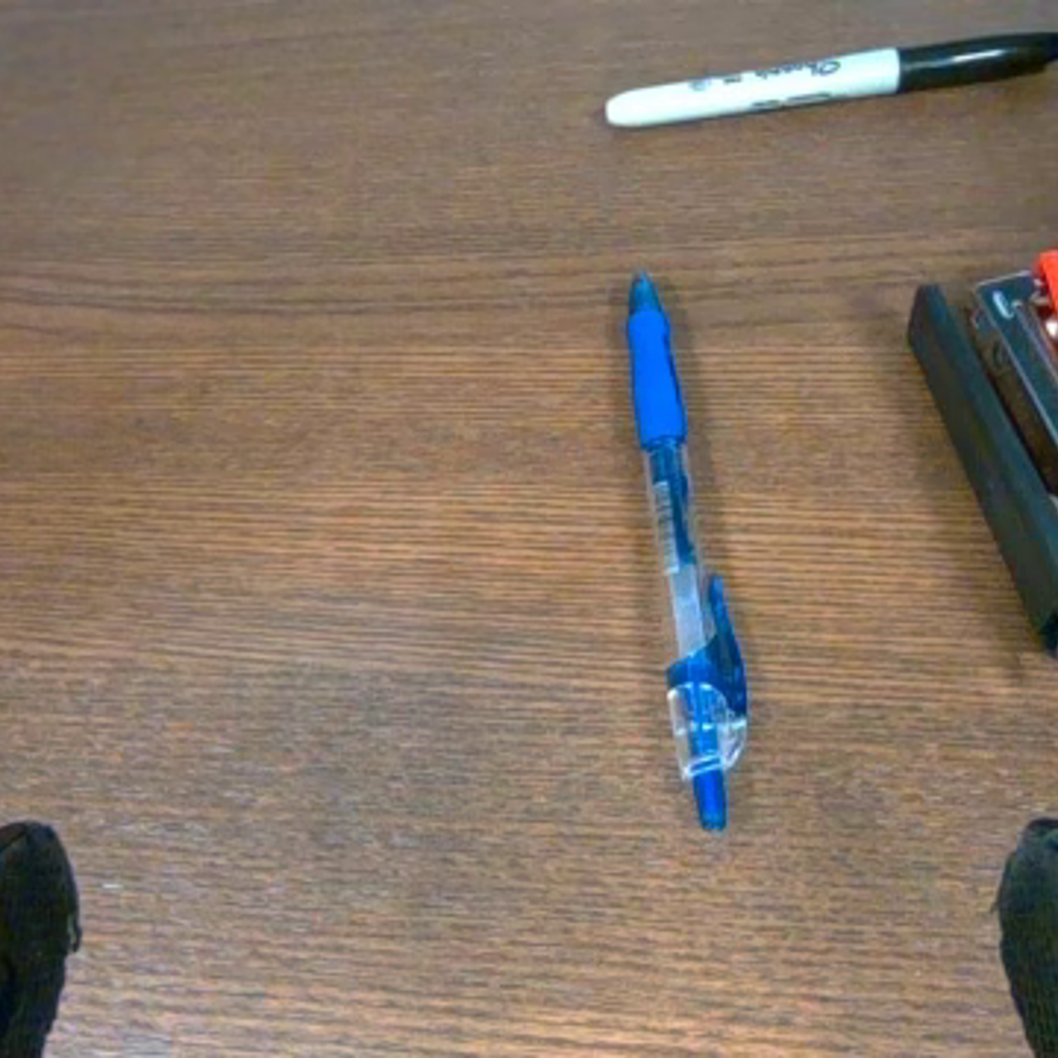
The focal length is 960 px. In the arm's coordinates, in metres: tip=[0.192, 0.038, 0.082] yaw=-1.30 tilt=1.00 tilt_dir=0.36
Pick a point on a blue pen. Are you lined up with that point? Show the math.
Blue pen: at (706, 689)
Spot straight below the gripper: (618, 975)
Gap right in the picture: about 0.020 m
Gap up in the picture: about 0.051 m
Picture right, in the arm's axes = (cos(yaw), sin(yaw)) = (cos(-1.30), sin(-1.30)) = (0.267, -0.964)
Picture up, in the arm's axes = (-sin(yaw), cos(yaw)) = (0.964, 0.267)
Move = gap right * picture right + gap up * picture up = 0.020 * (0.267, -0.964) + 0.051 * (0.964, 0.267) = (0.055, -0.006) m
Target = tip + move = (0.192, 0.038) + (0.055, -0.006) = (0.247, 0.032) m
Length of the move = sqrt(0.055^2 + (-0.006)^2) = 0.055 m
Lined up (within 0.02 m)? 0.055 >= 0.02, so no
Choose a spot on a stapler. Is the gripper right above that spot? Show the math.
Stapler: at (1038, 380)
Spot straight below the gripper: (618, 975)
Gap right in the picture: about 0.097 m
Gap up in the picture: about 0.115 m
Picture right, in the arm's axes = (cos(yaw), sin(yaw)) = (cos(-1.30), sin(-1.30)) = (0.267, -0.964)
Picture up, in the arm's axes = (-sin(yaw), cos(yaw)) = (0.964, 0.267)
Move = gap right * picture right + gap up * picture up = 0.097 * (0.267, -0.964) + 0.115 * (0.964, 0.267) = (0.137, -0.063) m
Target = tip + move = (0.192, 0.038) + (0.137, -0.063) = (0.329, -0.025) m
Length of the move = sqrt(0.137^2 + (-0.063)^2) = 0.151 m
Lined up (within 0.02 m)? 0.151 >= 0.02, so no
